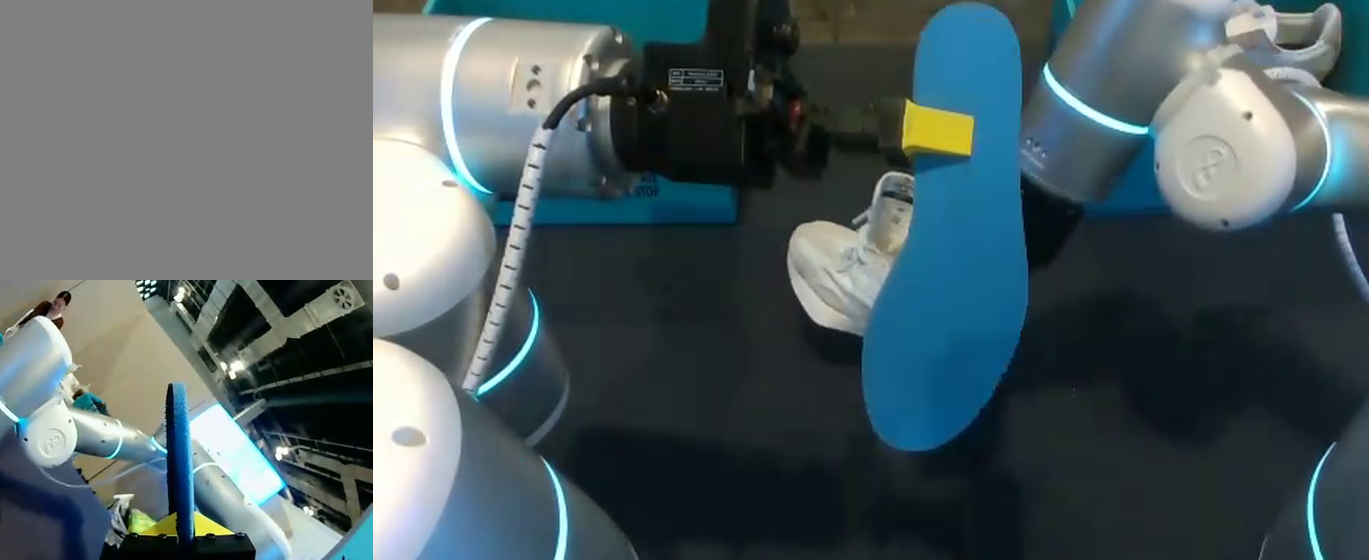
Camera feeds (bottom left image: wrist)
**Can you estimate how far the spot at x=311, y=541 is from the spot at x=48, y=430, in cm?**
321.0 cm

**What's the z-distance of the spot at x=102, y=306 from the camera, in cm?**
213.0 cm

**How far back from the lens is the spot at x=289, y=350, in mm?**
4746 mm

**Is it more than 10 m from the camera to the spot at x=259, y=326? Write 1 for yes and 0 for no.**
0

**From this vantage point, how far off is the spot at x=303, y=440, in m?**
6.116 m

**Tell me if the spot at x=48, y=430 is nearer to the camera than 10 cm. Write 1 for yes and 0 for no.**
0

